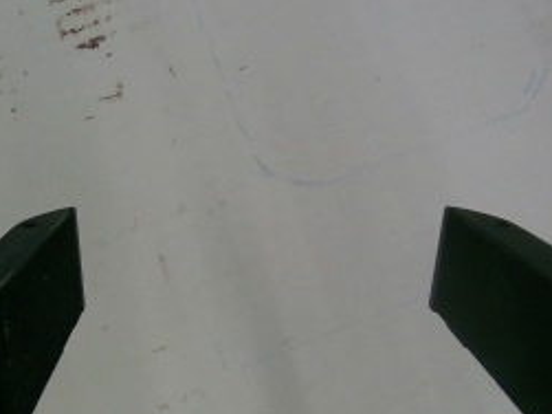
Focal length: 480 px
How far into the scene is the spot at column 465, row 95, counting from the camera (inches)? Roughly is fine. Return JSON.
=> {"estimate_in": 11}
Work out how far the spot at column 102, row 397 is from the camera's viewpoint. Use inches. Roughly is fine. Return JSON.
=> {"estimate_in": 9}
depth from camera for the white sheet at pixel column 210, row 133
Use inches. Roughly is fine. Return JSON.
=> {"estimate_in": 10}
